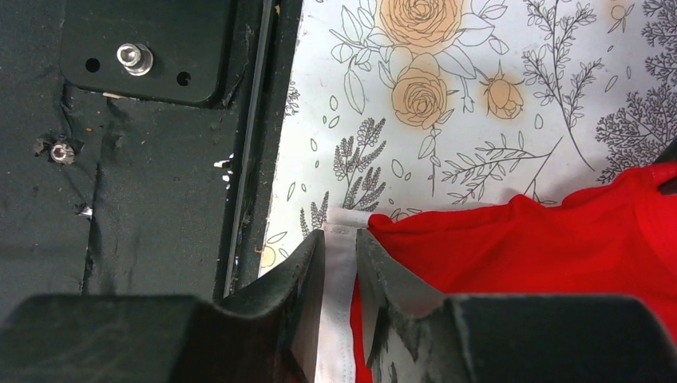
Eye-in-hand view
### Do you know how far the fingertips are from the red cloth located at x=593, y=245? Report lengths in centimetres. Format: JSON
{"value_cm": 11.5}

